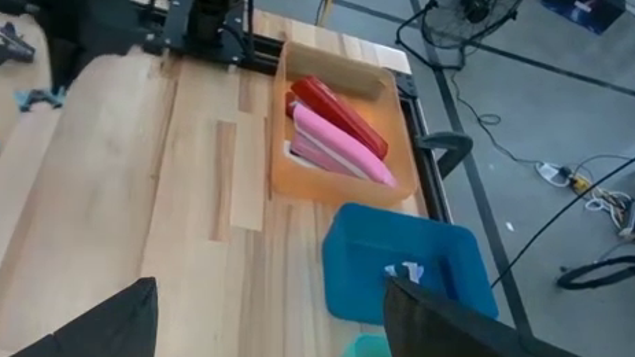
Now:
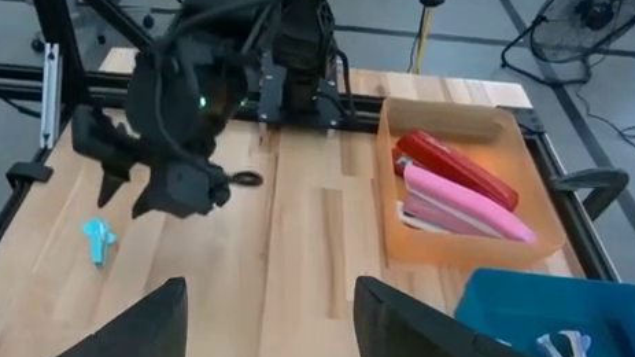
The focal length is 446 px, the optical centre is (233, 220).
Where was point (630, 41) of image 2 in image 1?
[497, 39]
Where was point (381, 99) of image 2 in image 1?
[282, 43]
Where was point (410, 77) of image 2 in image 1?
[312, 28]
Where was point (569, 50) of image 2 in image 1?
[451, 37]
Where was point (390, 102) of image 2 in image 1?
[289, 46]
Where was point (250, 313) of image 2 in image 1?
[136, 230]
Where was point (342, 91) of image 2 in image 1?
[245, 29]
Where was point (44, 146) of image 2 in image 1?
out of view
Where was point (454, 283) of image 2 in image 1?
[326, 217]
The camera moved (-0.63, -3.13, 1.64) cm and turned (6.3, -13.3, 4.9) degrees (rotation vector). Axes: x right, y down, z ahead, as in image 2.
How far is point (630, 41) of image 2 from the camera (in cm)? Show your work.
In image 1: (497, 39)
Lens distortion: small
Corrected for the turn = (497, 39) rotated by (-6.3, 13.3, -4.9) degrees = (627, 38)
Parallax in x = 627 − 630 = -3 px, too small to triangulate
Depth ≈ 267.7 cm
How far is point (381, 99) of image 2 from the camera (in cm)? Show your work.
In image 1: (282, 43)
Lens distortion: small
Corrected for the turn = (282, 43) rotated by (-6.3, 13.3, -4.9) degrees = (374, 83)
Parallax in y = 83 − 99 = -16 px
Pixels from centre = 83 − 220 = -137 px
Depth = (focal length × move down − pixels from centre × move ahead) / parallax = (446 × (-3.13) − (-137) × 1.64) / (-16) = (-1395.98 − (-224.68)) / (-16) = -1171.3 / (-16) = 73.2 cm
